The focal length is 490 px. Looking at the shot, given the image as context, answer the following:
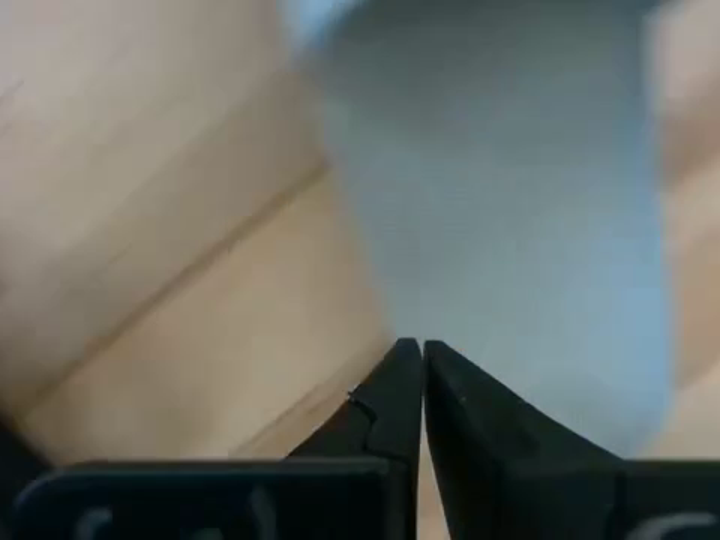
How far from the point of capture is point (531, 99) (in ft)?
0.51

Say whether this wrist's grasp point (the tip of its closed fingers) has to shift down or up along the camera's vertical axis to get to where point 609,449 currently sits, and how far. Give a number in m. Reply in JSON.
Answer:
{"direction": "down", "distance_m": 0.046}

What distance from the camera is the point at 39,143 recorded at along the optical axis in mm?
151

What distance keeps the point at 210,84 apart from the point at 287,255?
0.188ft

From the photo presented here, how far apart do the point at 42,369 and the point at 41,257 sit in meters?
0.04

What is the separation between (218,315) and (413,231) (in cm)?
7.0

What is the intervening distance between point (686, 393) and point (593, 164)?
3.66 inches

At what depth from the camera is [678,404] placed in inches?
6.86

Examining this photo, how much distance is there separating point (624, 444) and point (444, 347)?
12.1cm

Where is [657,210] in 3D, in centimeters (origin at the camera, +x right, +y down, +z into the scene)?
(10.2, -2.0, 16.2)

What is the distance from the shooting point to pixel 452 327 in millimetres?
166

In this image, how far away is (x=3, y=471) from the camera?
148 mm

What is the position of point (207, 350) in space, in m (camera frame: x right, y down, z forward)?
(-0.051, 0.027, 0.164)

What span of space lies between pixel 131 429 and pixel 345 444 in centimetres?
13.6

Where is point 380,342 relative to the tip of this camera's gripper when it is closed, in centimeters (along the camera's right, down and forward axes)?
(-0.7, 0.5, 5.7)

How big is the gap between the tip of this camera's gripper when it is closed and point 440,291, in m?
0.06

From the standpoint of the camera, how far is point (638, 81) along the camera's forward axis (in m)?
0.15

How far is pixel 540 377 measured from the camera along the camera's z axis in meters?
0.17

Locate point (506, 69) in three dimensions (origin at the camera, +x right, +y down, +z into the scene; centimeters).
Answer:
(4.6, -6.3, 15.2)

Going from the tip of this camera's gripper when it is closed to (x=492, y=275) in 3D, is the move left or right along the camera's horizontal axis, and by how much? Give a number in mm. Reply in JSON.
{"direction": "right", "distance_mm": 31}

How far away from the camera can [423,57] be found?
151 millimetres

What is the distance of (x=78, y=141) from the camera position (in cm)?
15.1
